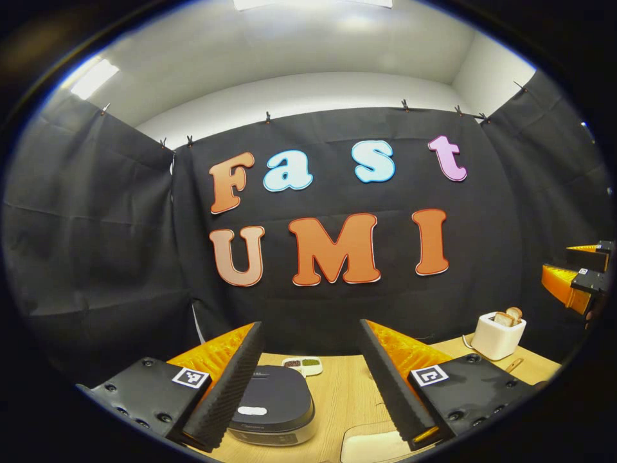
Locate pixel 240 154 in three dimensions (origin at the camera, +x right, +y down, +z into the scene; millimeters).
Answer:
(-381, -496, 1039)

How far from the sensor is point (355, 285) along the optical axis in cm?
82.4

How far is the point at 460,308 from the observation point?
26.33 inches

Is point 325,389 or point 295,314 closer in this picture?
point 325,389

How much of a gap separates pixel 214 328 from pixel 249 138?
1.318 m

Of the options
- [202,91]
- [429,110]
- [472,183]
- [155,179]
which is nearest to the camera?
[472,183]

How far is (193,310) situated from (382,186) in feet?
4.323

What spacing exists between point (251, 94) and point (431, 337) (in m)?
2.017

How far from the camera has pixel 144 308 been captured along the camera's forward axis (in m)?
0.675

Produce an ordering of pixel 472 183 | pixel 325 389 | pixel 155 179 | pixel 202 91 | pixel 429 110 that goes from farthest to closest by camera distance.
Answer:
pixel 202 91
pixel 155 179
pixel 429 110
pixel 472 183
pixel 325 389

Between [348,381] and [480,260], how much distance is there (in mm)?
784

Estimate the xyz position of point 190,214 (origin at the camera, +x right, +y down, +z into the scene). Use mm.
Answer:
(-713, -119, 1095)

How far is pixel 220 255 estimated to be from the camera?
1.024 m

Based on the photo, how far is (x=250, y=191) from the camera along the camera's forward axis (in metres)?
1.002

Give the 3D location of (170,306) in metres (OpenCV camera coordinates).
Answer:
(-0.746, 0.458, 0.860)

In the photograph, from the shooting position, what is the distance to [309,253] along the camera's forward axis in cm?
89.1

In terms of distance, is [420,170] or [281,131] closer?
[420,170]

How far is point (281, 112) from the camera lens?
3.511 ft

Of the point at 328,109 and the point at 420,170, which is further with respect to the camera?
the point at 328,109

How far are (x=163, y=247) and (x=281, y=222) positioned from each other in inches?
27.64

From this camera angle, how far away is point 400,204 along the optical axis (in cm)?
80.6

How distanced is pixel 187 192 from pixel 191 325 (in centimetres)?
93.8

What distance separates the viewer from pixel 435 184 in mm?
764
